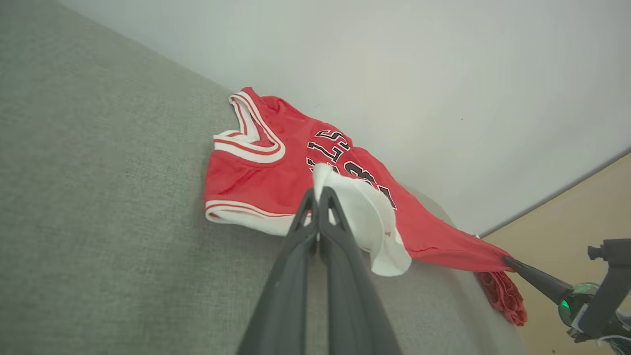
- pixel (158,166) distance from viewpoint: 18.4 centimeters
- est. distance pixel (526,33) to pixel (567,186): 101.1 centimeters
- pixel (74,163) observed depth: 14.6 centimeters
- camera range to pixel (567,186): 111.2 centimeters
